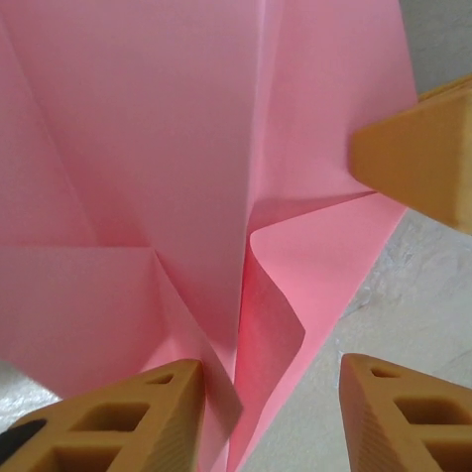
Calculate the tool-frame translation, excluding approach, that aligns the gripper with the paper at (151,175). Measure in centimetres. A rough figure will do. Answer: Left: 3cm and up: 4cm
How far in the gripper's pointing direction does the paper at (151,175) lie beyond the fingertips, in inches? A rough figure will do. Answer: 1in
